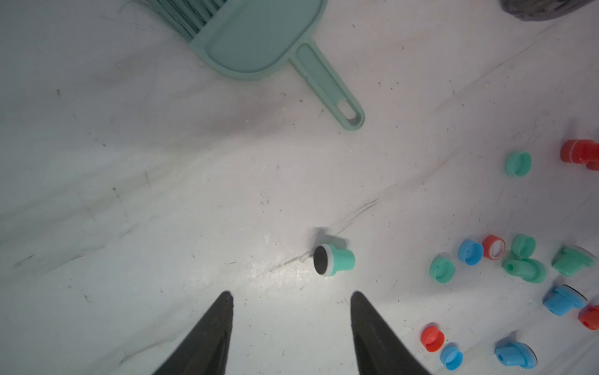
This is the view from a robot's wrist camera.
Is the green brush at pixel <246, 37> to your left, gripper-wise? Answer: Yep
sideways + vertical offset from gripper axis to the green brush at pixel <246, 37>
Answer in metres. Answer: 0.036 left, 0.109 up
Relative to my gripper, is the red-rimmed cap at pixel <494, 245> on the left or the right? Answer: right
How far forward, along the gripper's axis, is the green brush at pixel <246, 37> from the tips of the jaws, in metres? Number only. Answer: 0.123
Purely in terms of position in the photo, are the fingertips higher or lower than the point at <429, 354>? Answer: Higher
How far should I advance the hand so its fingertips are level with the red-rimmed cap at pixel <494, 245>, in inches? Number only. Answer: 4.9
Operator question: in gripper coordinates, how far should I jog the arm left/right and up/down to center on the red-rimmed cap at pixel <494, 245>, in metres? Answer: 0.231 right, 0.080 down
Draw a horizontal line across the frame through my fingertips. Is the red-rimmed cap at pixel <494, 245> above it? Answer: Yep
